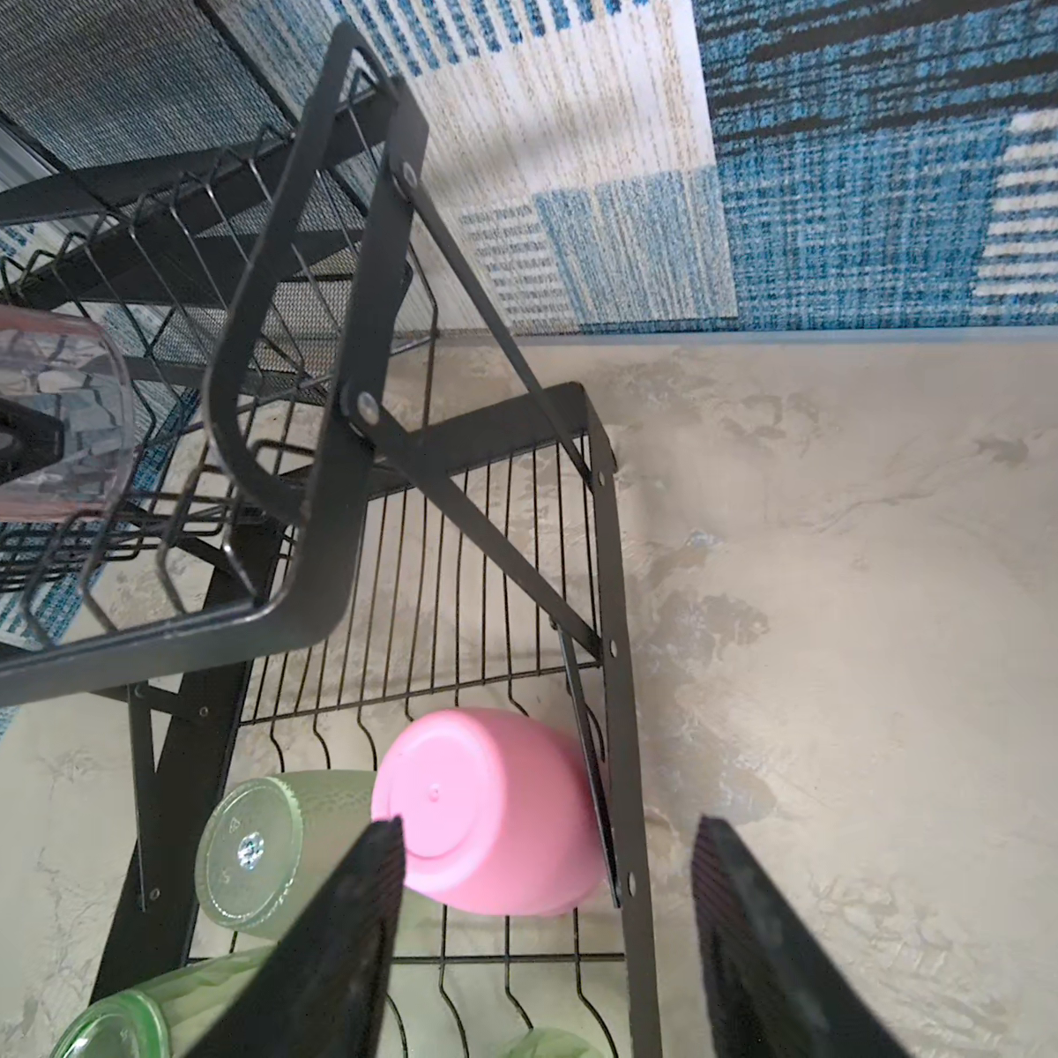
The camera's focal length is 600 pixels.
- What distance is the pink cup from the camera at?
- 8.4 in.
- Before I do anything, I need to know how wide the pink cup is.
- 3.4 in.
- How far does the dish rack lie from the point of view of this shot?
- 5.4 in.
